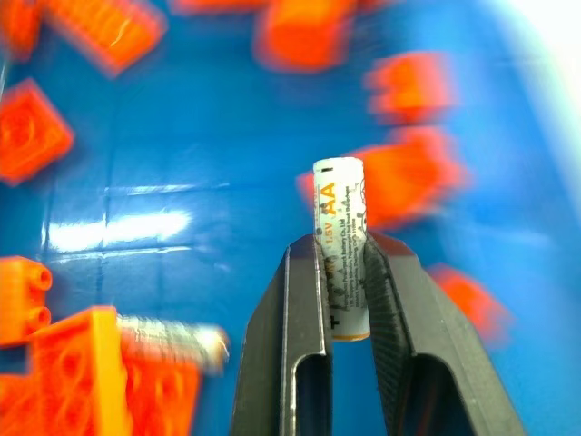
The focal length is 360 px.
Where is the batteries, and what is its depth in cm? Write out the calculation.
Location: (338, 191)
Opposite edges: (338, 157), (343, 340)
Span in pixels = sqrt((343 - 338)^2 + (340 - 157)^2) = 183 px
Physical span: about 4.7 cm
Distance = focal length * physical span / span in pixels = 360 * 4.7 / 183 = 9.2 cm
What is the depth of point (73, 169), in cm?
16.2
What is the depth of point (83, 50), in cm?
18.1
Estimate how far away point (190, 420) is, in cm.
12.4
